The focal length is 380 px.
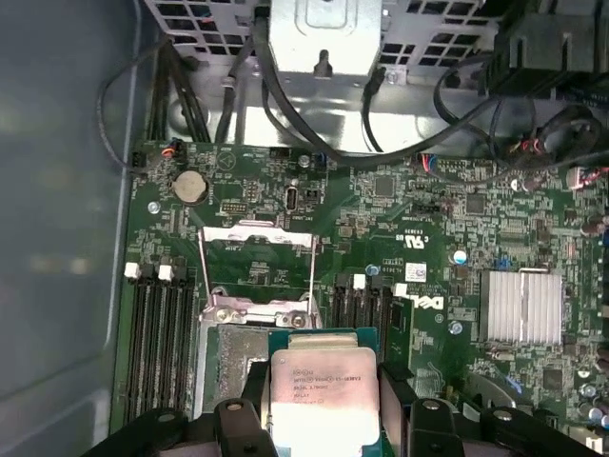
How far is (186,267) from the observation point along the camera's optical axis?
0.223m

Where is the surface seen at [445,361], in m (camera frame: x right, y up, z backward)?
(0.089, -0.080, -0.232)

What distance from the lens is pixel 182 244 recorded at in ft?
0.789

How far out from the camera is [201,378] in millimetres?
233

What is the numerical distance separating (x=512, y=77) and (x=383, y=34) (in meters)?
0.079

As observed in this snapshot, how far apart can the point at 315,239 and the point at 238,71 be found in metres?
0.129

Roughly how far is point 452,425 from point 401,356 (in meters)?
0.112

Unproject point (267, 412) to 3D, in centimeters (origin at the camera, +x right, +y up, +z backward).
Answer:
(-1.3, -6.7, -14.1)

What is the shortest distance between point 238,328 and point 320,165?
0.114 m

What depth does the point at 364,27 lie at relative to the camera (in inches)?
6.41

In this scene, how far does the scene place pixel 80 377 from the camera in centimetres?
20.5

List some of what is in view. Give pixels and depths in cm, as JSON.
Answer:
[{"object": "green motherboard", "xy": [427, 220], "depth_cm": 23.9}]

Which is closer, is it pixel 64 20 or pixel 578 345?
pixel 64 20

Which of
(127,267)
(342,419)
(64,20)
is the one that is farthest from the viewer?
(127,267)

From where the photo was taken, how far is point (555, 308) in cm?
22.5

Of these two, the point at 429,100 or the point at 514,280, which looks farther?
the point at 429,100

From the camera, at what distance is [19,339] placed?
0.159 m

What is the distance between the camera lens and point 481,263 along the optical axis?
236mm
